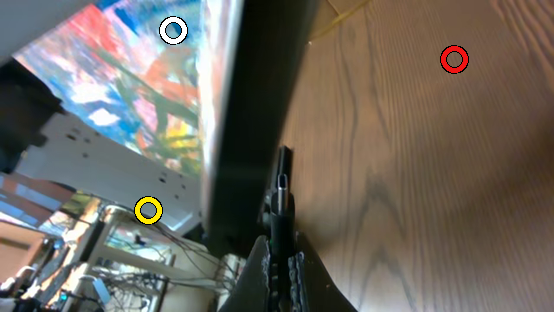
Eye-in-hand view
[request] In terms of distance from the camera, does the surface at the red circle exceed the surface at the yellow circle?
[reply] yes
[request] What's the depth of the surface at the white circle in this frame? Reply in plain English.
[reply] The scene depth at the surface at the white circle is 33 inches.
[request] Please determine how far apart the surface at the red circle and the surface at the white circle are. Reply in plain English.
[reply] Measured in 3D, the distance from the surface at the red circle to the surface at the white circle is 30 inches.
